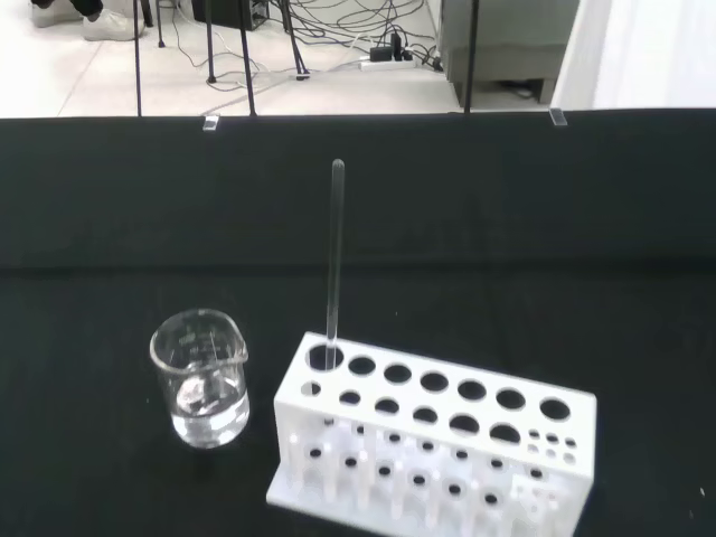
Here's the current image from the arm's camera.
Q1. What's the difference between how far point (361, 69) is and how far point (196, 218) is from the camera? Round it.
A1. My estimate is 7 feet.

Q2. Along the viewing direction, how far away is point (74, 434)? Round it.
A2. The camera is 2 feet from point (74, 434).

Q3. Need to know if point (204, 94) is further from the camera than point (408, 518).
A3. Yes.

Q4. Find the real distance, not the image one, between point (196, 218) and point (313, 84). Round it.
A4. About 7 feet.

Q5. What's the length of the vector from point (361, 69) to point (204, 94)? Round it.
A5. approx 2 feet

Q6. What's the camera's distance to point (313, 84)? Round it.
A6. Around 9 feet.

Q7. Tell me the distance between the camera and point (78, 31). Round it.
A7. It's roughly 10 feet from the lens.

